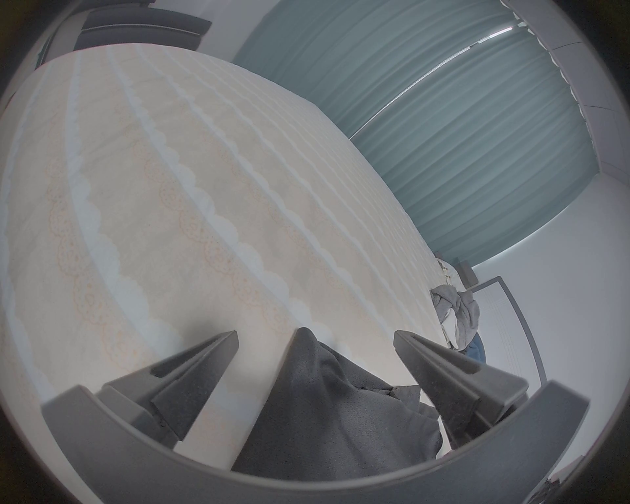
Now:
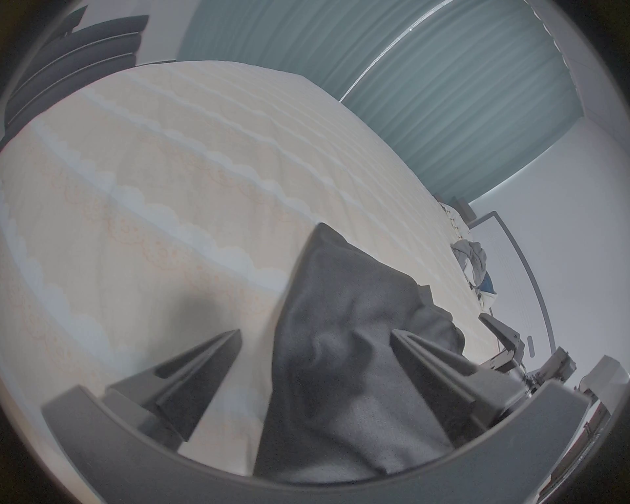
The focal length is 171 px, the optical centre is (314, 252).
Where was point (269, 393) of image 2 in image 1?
moved
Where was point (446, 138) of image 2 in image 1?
[453, 191]
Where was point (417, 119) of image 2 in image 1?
[424, 166]
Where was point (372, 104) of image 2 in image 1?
[380, 145]
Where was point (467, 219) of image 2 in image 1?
[467, 282]
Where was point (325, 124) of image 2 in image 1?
[272, 104]
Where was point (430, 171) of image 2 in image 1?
[433, 224]
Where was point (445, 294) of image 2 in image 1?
[355, 313]
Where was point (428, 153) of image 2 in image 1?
[432, 204]
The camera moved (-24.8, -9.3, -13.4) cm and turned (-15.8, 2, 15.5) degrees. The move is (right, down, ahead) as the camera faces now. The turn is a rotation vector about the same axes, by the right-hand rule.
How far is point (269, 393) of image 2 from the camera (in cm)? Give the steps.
Match in image 1: it moved, so can't triangulate
Estimated depth ≈ 7.6 cm
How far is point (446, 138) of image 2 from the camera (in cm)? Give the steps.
Match in image 1: (453, 191)
Lens distortion: too large to triangulate
Estimated depth ≈ 108.3 cm
